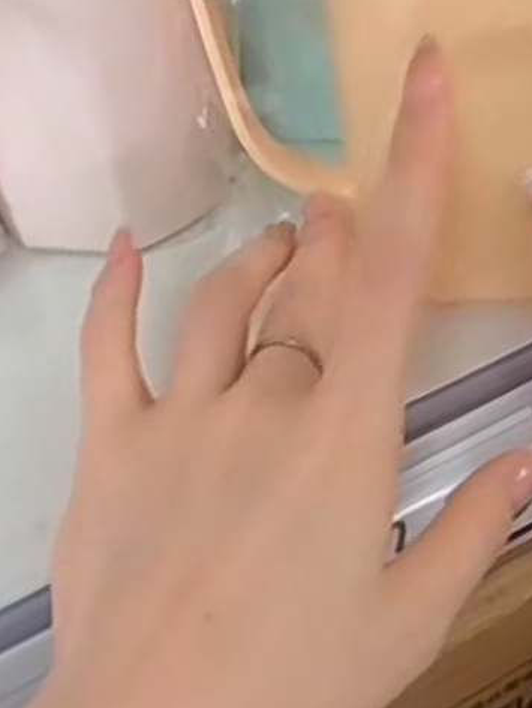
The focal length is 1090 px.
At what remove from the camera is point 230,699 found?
195 millimetres

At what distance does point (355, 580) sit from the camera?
0.693 ft

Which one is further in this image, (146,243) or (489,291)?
(146,243)

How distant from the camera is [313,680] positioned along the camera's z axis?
0.664 feet

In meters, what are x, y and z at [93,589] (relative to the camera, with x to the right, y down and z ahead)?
(-0.034, 0.047, 0.216)

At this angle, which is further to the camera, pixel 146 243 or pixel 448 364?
pixel 146 243

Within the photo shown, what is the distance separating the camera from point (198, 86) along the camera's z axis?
31.5 cm

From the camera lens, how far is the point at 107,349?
0.830 ft

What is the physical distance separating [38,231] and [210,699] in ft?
0.633

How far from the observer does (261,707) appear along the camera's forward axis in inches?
7.76

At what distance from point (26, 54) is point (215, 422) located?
0.128 meters

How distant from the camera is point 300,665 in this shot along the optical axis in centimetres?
20.2

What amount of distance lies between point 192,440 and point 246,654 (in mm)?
49

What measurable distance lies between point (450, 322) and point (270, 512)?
12.0 centimetres

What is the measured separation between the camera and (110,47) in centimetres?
30.3

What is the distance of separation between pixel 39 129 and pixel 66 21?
3.3 cm

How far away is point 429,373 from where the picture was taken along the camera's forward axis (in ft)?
0.991

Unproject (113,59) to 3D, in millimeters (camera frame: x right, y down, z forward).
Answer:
(-41, -79, 305)

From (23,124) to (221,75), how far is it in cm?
5.8

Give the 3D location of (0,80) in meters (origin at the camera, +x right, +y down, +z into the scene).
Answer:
(-0.072, -0.074, 0.307)
